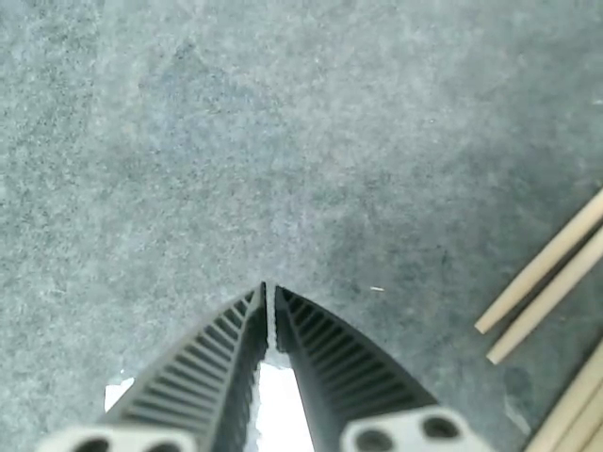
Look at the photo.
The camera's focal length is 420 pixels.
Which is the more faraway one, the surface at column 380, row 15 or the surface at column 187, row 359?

surface at column 380, row 15

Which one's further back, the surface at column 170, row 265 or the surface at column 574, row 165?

surface at column 170, row 265

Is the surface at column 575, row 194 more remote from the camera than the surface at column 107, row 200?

no

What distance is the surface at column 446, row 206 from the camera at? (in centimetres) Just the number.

15.3

